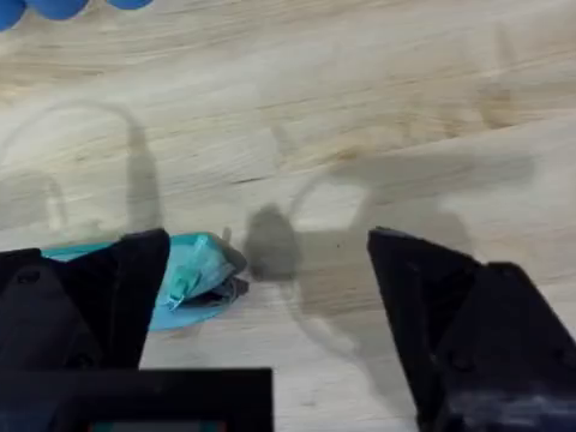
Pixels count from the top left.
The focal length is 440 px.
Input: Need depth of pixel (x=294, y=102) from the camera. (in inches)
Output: 16.1 in, roughly.
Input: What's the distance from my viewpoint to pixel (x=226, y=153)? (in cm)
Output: About 41.5 cm.
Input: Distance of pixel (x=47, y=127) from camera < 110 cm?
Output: yes
